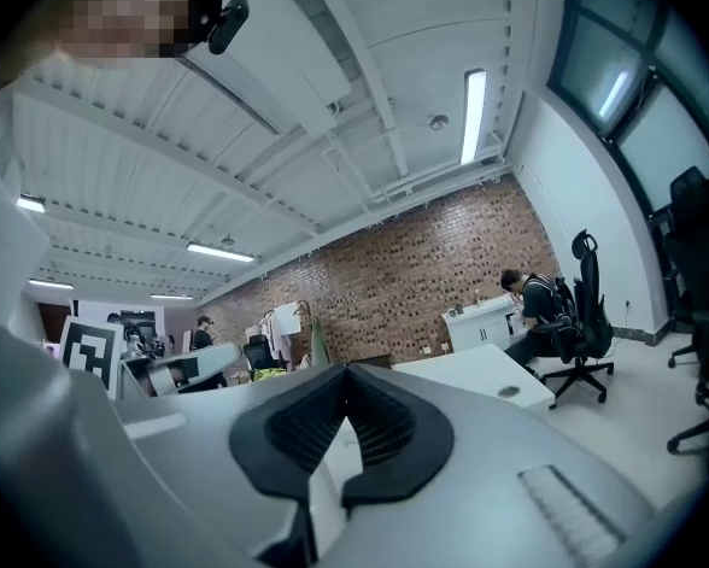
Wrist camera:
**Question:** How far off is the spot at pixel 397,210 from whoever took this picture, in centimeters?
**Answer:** roughly 260.1 cm

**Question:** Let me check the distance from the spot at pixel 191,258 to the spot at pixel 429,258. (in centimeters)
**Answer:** roughly 446.1 cm

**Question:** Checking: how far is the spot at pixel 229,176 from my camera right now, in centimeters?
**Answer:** roughly 159.6 cm

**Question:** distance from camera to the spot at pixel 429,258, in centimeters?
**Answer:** roughly 241.6 cm

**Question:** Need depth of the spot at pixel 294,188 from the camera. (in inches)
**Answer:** roughly 85.8 in

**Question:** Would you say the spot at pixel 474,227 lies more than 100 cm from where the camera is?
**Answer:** yes

